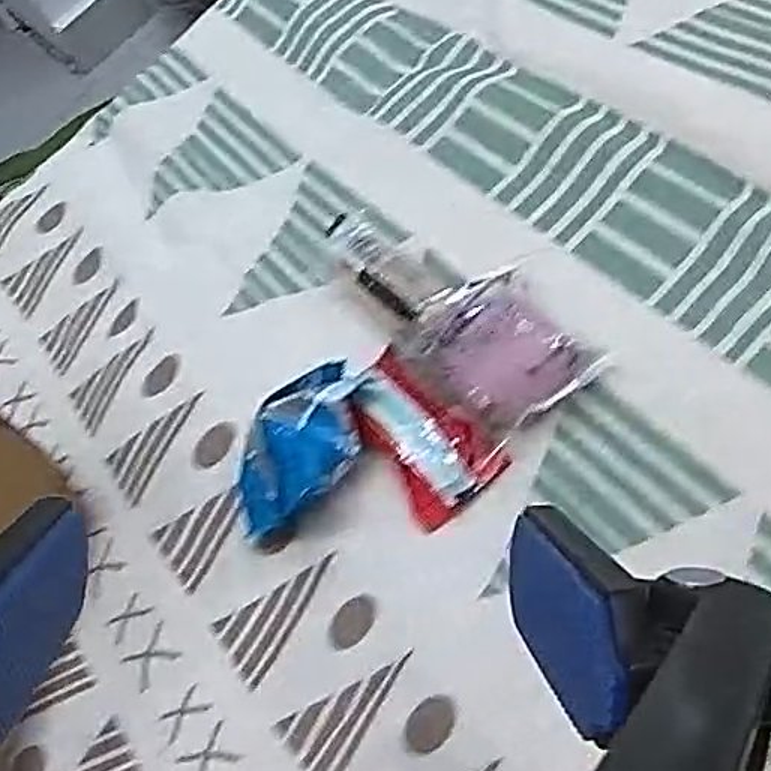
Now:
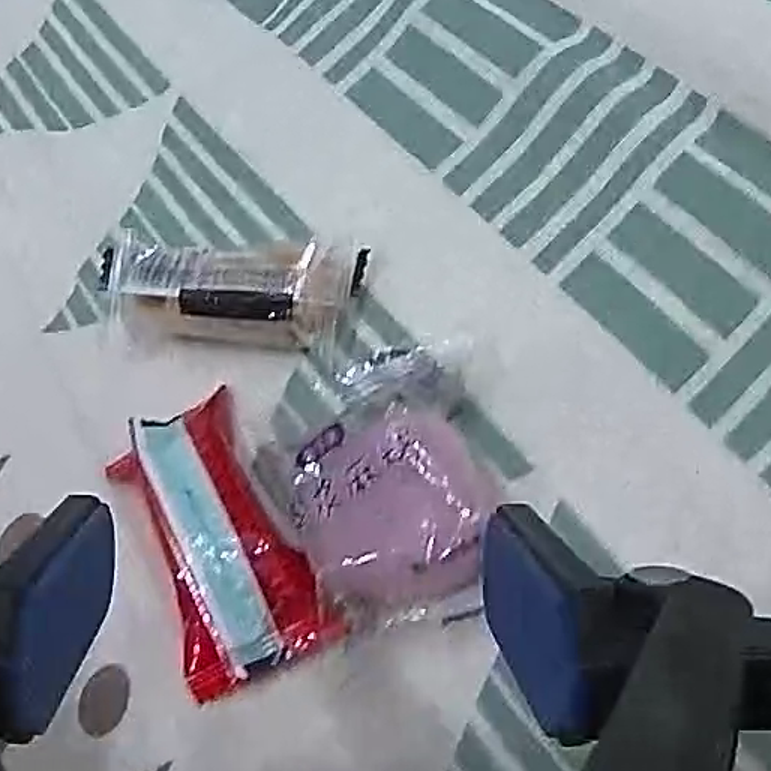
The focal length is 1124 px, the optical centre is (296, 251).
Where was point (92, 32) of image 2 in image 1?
[238, 124]
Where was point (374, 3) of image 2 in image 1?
[443, 95]
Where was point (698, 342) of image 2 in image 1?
[658, 271]
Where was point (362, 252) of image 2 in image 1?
[444, 245]
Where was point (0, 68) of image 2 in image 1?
[170, 151]
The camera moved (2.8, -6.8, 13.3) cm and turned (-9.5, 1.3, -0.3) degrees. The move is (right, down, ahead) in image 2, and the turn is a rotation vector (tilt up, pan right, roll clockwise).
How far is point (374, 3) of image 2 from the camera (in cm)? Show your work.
Same point in image 1: (443, 95)
Lens distortion: small
With the camera's turn undone = (443, 95) rotated by (9.5, -1.3, 0.3) degrees = (423, -100)
Parallax in y = -100 - 3 = -103 px
Pixels from centre = -100 - 251 = -351 px
Depth = (focal length · move down - pixels from centre · move ahead) / parallax = (1124 · (-6.8) - (-351) · 13.3) / (-103) = (-7643.2 - (-4668.3)) / (-103) = -2974.9 / (-103) = 28.9 cm
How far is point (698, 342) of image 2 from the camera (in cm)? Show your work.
Same point in image 1: (658, 271)
Lens distortion: too large to triangulate
Depth by eye ≈ 20.9 cm
